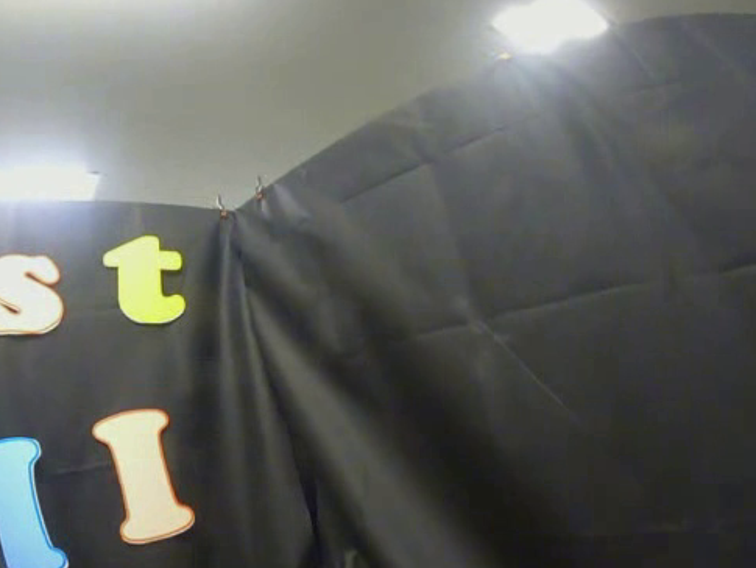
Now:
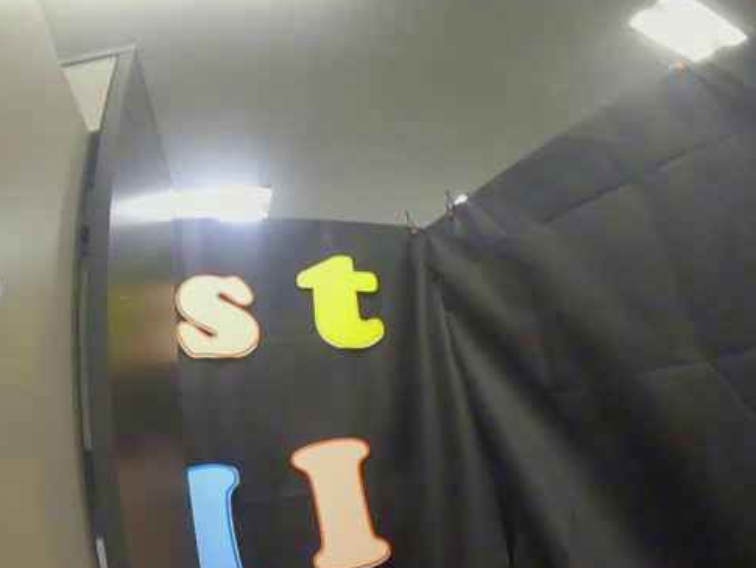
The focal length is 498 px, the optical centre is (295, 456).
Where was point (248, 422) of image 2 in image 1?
[48, 396]
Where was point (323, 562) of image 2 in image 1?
[129, 531]
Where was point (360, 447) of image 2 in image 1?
[159, 417]
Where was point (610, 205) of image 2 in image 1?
[408, 182]
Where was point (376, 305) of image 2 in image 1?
[179, 282]
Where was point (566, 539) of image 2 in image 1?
[362, 495]
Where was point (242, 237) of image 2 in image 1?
[50, 220]
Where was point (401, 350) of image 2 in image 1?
[201, 324]
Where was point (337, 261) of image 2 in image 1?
[144, 241]
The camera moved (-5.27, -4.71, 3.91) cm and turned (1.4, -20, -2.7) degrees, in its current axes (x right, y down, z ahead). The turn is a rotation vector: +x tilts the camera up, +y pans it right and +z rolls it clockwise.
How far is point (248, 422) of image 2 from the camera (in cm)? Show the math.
Match in image 1: (48, 396)
Lens distortion: too large to triangulate
Depth by eye ~ 97.3 cm
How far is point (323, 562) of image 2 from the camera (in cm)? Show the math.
Match in image 1: (129, 531)
Lens distortion: too large to triangulate
Depth by eye ~ 96.5 cm
